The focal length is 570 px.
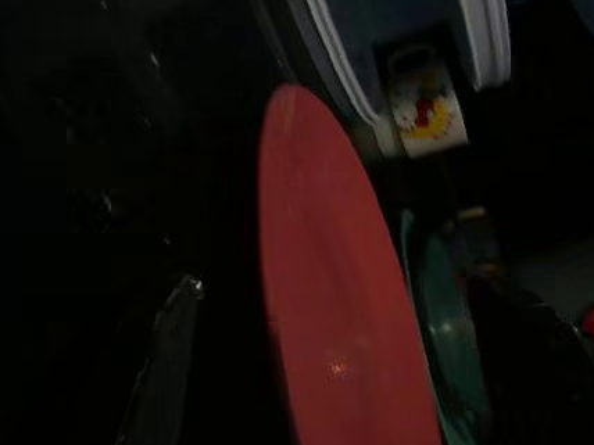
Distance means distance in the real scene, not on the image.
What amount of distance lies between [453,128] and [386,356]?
34.2 centimetres

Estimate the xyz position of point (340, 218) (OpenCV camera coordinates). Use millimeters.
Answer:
(22, -2, 281)

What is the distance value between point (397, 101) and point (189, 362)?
0.502 m

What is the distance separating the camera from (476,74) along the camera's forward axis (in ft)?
1.346

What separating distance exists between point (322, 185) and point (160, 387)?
193 mm

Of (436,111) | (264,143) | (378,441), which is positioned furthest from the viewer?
(436,111)

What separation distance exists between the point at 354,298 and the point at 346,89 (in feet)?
0.709

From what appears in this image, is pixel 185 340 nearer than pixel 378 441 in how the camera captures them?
Yes

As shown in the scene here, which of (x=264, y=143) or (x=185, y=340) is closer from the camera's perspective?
(x=185, y=340)

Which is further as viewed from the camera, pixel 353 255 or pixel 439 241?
pixel 439 241

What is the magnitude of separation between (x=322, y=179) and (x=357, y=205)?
3.9 centimetres

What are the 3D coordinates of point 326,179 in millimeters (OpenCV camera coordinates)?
(14, -21, 268)

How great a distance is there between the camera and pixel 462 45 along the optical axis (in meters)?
0.400

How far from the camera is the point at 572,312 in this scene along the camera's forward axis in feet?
1.936

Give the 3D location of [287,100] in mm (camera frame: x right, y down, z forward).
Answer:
(-3, -40, 181)

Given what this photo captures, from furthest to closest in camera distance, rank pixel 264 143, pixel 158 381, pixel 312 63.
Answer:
pixel 312 63 > pixel 264 143 > pixel 158 381

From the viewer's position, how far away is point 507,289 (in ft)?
0.327

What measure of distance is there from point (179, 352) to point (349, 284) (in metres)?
0.195

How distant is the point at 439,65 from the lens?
565 mm

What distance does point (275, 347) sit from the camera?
0.370ft

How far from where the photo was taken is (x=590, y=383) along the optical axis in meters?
0.074

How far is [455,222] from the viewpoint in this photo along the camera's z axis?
0.495 metres

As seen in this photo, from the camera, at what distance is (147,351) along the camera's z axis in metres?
0.078
